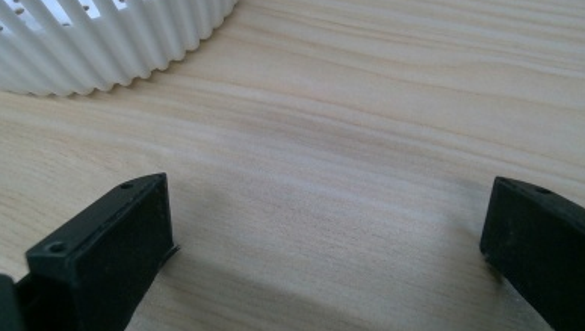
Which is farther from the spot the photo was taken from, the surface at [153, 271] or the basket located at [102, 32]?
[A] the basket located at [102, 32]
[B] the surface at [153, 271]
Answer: [A]
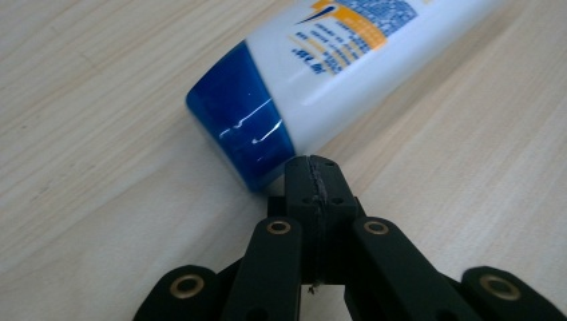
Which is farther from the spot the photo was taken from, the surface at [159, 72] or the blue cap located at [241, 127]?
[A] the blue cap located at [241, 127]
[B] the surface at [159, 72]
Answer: [B]
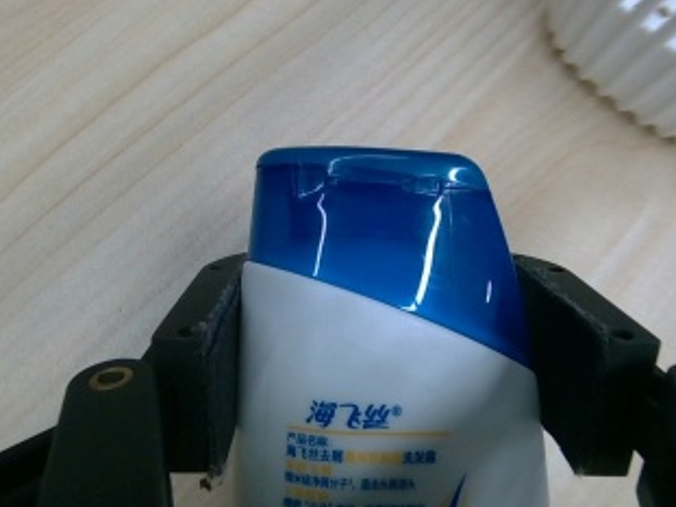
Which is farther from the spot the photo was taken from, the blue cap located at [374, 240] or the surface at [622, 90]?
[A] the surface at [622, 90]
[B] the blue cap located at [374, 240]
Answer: [A]
